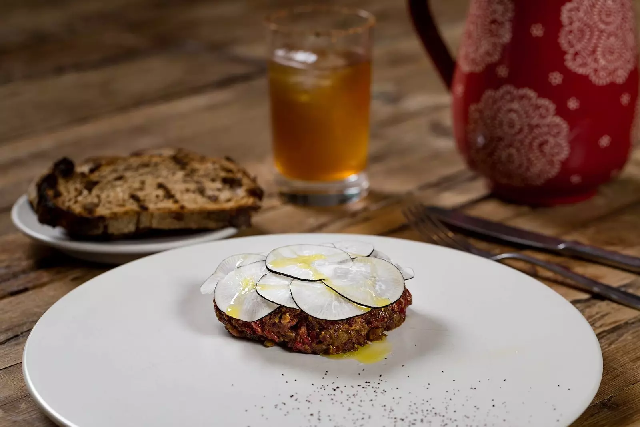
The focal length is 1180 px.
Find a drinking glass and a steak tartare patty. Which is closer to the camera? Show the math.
Drinking glass: at (320, 103), depth: about 74.7 cm
Steak tartare patty: at (319, 330), depth: about 54.9 cm
Depths: 54.9 < 74.7
Answer: steak tartare patty
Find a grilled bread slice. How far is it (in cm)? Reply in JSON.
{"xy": [144, 195], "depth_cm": 67.7}
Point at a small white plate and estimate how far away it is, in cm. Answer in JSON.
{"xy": [107, 246], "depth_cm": 64.9}
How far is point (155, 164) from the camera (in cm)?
72.5
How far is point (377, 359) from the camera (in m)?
0.552
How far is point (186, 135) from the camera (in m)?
0.888
